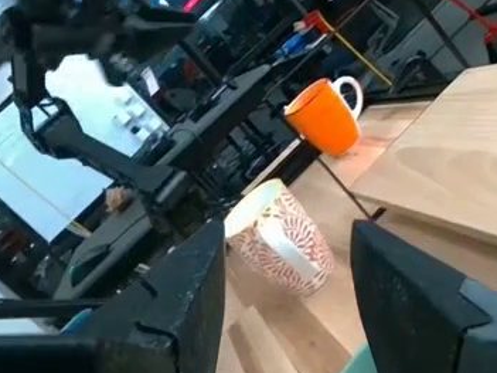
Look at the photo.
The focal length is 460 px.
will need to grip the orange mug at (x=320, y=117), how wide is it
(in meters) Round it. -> 0.11
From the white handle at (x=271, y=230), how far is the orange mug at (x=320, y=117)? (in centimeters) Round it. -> 29
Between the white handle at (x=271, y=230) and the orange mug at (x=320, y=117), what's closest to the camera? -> white handle
